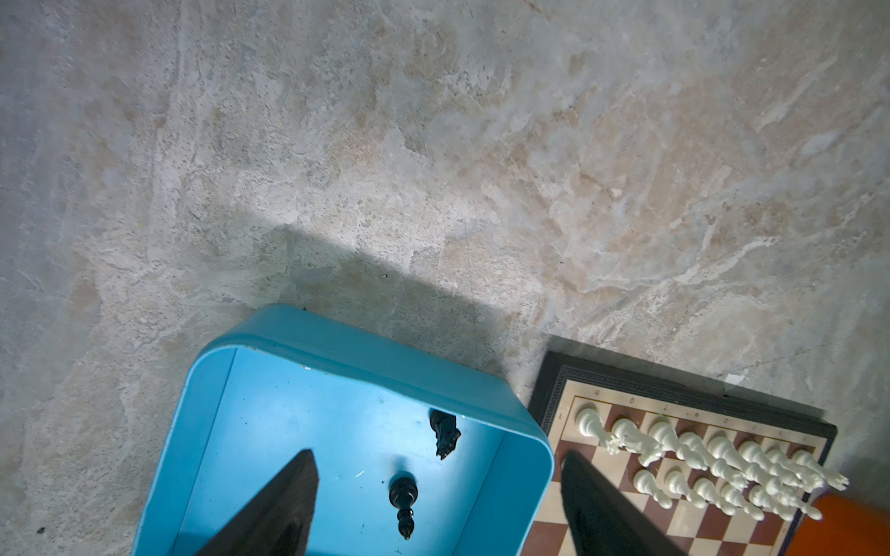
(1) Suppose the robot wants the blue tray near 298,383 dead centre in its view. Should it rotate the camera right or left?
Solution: left
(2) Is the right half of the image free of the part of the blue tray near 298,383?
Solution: yes
